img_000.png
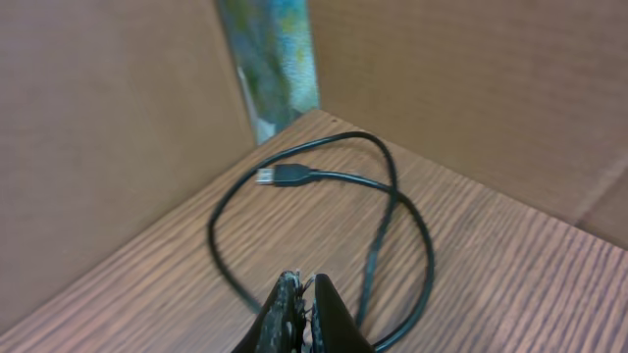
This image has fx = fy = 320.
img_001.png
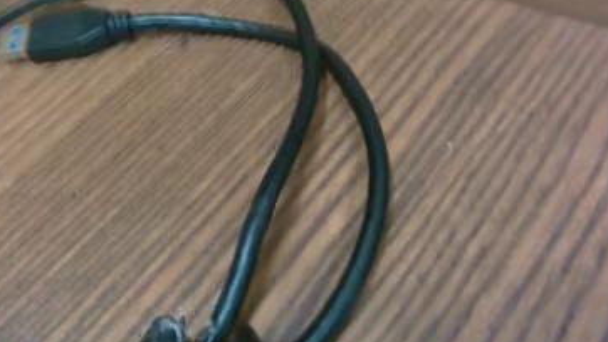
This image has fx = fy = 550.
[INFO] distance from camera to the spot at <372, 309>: 109mm
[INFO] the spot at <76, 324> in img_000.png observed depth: 188mm
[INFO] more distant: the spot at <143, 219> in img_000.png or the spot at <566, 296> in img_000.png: the spot at <143, 219> in img_000.png
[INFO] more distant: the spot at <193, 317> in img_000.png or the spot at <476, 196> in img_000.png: the spot at <476, 196> in img_000.png
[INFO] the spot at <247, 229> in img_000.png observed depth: 219mm
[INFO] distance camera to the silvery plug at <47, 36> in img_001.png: 166mm
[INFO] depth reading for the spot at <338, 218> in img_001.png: 122mm
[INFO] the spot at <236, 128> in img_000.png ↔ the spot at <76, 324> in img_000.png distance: 165mm
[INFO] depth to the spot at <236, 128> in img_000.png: 258mm
